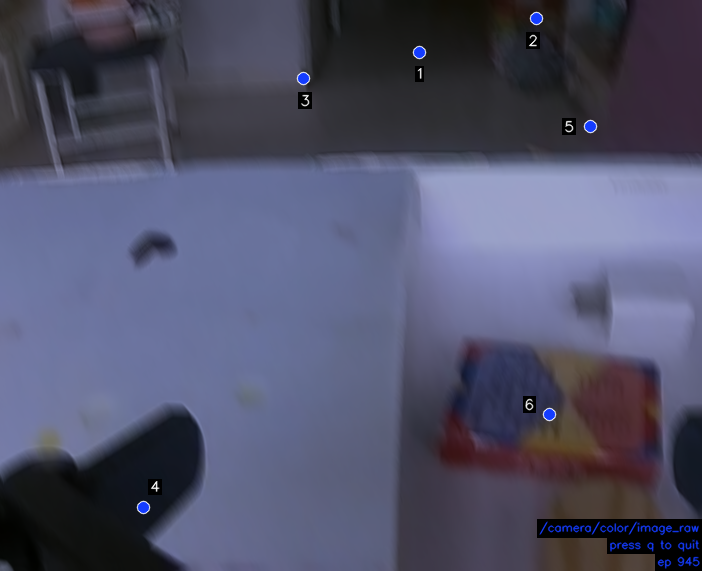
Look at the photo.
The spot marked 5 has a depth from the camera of 7.6 feet.
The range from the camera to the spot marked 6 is 0.9 feet.
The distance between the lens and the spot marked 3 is 9.1 feet.
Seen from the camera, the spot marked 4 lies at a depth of 0.4 feet.
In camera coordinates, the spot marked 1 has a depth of 10.0 feet.
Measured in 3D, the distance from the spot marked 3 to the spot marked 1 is 2.0 feet.
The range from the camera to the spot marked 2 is 8.4 feet.
